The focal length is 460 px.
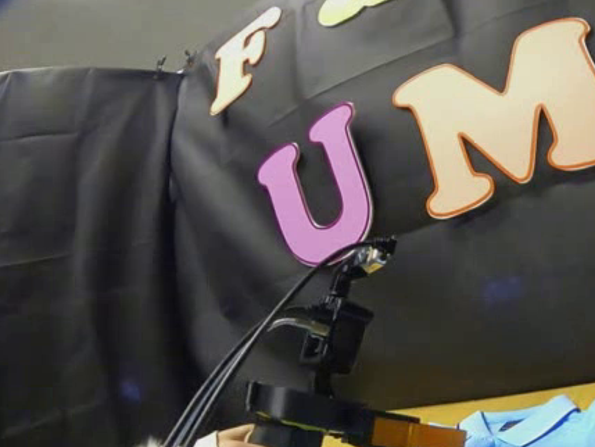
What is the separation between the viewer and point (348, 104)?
33.62 inches

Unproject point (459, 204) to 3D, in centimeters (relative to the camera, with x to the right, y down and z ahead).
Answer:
(25.4, -3.7, 67.6)

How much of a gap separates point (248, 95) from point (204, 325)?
2.155ft

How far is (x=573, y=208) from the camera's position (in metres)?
0.54

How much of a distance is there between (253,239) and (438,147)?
0.49 meters

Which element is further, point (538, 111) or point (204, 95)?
point (204, 95)

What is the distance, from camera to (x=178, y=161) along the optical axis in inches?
51.42

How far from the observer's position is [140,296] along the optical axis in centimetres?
111.0

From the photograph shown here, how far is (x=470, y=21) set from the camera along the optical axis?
27.84 inches

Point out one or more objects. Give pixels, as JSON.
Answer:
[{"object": "black cable", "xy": [180, 444]}]

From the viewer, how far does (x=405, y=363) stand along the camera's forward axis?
29.46 inches

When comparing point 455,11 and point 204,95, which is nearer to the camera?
point 455,11

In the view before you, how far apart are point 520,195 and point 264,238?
570mm

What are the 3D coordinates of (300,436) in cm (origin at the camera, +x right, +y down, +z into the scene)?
(-0.9, 17.9, 30.9)

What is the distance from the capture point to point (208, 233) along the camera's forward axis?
1.16m

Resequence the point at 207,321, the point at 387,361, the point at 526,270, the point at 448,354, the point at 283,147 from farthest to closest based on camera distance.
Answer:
the point at 207,321, the point at 283,147, the point at 387,361, the point at 448,354, the point at 526,270

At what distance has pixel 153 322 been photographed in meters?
1.10

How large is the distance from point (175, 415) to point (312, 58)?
96.9cm
